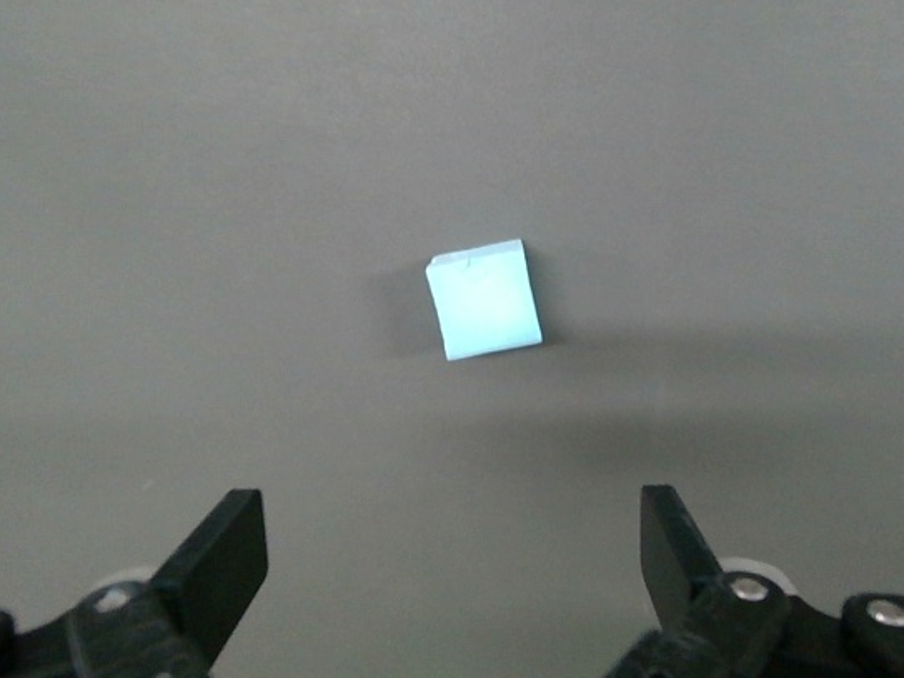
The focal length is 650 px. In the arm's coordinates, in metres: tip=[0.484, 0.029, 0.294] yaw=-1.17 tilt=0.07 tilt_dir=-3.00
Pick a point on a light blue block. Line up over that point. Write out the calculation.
Light blue block: at (481, 290)
Where the gripper would land: (487, 324)
Offset right in the image ≈ -0.003 m
Offset up in the image ≈ 0.022 m
Image right, in the arm's axes = (cos(yaw), sin(yaw)) = (cos(-1.17), sin(-1.17)) = (0.390, -0.921)
Image up, in the arm's axes = (-sin(yaw), cos(yaw)) = (0.921, 0.390)
Move = offset right · image right + offset up · image up = -0.003 · (0.390, -0.921) + 0.022 · (0.921, 0.390) = (0.019, 0.011) m
Target = tip + move = (0.484, 0.029) + (0.019, 0.011) = (0.503, 0.040) m
Length of the move = √(0.019² + 0.011²) = 0.022 m
Already lined up (within 0.02 m)? 0.022 ≥ 0.02, so no
